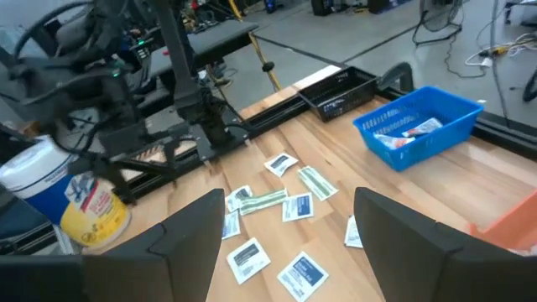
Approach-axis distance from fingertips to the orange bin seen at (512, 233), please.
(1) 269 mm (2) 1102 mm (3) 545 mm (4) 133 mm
4
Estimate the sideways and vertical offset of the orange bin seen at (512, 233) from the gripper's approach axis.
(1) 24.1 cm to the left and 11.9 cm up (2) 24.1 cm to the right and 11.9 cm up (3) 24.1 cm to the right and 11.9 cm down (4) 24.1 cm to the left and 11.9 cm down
3
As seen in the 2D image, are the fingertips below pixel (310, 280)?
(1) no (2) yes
1
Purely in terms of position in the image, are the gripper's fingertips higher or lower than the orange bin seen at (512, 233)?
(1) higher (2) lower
1
